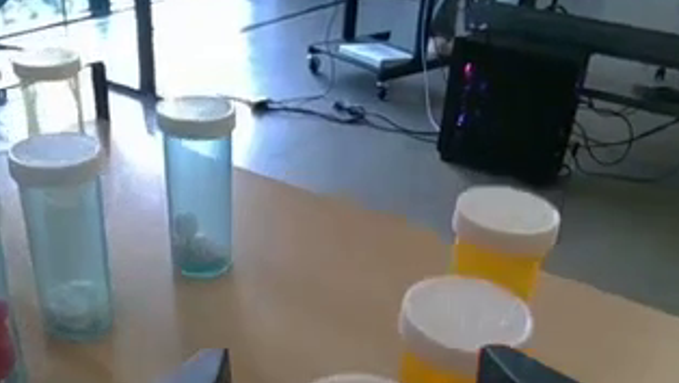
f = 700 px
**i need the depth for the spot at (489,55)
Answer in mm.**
2599 mm

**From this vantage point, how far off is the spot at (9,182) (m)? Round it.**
0.31 m

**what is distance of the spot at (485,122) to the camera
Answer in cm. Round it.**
270 cm

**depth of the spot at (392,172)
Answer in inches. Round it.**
106 in

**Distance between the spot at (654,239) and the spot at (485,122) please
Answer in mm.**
725 mm

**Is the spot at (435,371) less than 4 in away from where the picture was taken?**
no

